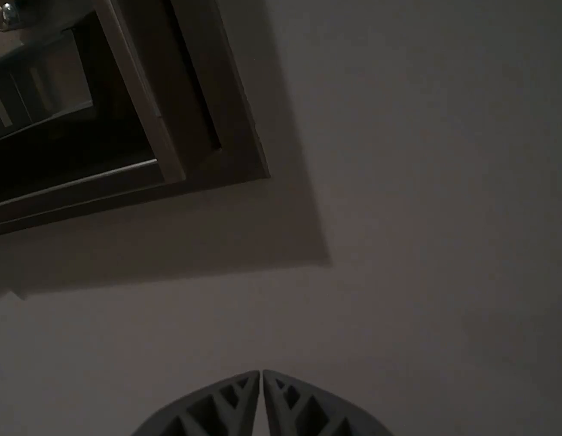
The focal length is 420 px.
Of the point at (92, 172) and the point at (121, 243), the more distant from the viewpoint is the point at (121, 243).
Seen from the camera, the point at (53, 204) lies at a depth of 24.6 cm.
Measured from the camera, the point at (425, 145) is 23.6 cm away.
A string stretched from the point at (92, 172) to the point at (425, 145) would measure 18.7 cm.
